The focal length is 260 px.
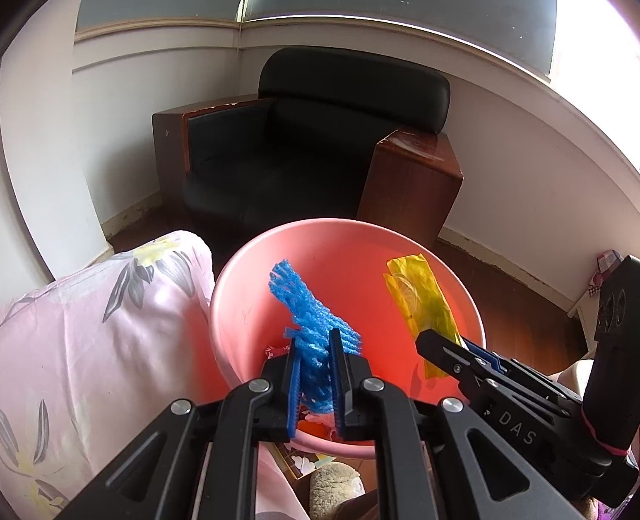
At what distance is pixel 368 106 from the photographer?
2.735ft

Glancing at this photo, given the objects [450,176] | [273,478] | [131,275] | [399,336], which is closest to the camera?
[273,478]

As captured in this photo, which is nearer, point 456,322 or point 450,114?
point 456,322

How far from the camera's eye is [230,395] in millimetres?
69

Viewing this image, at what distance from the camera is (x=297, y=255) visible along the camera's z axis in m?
0.262

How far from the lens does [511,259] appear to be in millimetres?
1099

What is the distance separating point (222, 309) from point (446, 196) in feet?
1.427

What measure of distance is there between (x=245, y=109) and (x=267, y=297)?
2.659ft

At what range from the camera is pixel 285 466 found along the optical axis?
0.256m

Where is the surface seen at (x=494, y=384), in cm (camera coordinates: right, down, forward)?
(7.5, 5.2, 8.0)

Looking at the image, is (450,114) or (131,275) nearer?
(131,275)

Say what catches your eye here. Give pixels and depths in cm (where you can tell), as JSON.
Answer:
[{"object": "blue foam net", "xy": [307, 307]}, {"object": "pink floral quilt", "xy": [84, 323]}, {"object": "pink bin", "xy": [237, 290], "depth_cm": 20.4}]

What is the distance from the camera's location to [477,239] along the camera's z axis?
1155 mm

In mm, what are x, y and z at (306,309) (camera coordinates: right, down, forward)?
(-7, 24, 122)

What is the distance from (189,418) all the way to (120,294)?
201mm

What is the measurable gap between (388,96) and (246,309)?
3.048ft

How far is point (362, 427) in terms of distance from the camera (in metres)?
0.064

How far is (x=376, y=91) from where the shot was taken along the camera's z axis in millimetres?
802
